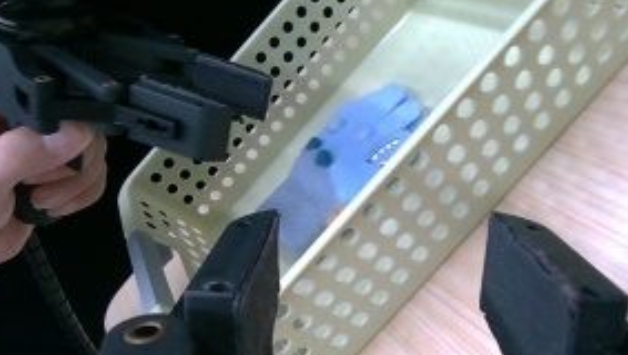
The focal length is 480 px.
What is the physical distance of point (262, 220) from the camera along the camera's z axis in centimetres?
9.6

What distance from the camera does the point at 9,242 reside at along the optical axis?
0.254 m

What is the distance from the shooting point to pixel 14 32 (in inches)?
7.93

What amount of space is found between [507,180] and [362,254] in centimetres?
8.8

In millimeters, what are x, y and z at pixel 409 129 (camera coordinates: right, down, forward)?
(62, -30, 310)

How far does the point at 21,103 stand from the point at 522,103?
210mm

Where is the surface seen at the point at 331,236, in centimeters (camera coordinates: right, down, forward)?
(0.8, 2.4, 19.7)

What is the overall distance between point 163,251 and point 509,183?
29.4cm

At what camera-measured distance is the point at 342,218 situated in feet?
0.650

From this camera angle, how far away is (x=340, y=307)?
229mm

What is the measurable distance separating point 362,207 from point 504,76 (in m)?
0.084

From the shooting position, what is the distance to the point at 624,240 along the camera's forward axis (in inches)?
7.96

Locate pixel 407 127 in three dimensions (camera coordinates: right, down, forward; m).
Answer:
(0.060, -0.032, 0.310)

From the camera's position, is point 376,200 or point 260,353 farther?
point 376,200

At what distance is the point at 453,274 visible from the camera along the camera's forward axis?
24.5cm

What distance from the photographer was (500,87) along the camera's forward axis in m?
0.210

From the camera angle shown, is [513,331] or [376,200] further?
[376,200]

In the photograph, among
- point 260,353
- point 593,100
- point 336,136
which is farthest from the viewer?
point 336,136

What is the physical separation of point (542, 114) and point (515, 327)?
6.98 inches

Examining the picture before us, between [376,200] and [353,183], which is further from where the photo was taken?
[353,183]

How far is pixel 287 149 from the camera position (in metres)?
0.405

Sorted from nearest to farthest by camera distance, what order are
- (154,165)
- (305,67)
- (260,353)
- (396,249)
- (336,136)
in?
(260,353), (396,249), (336,136), (154,165), (305,67)
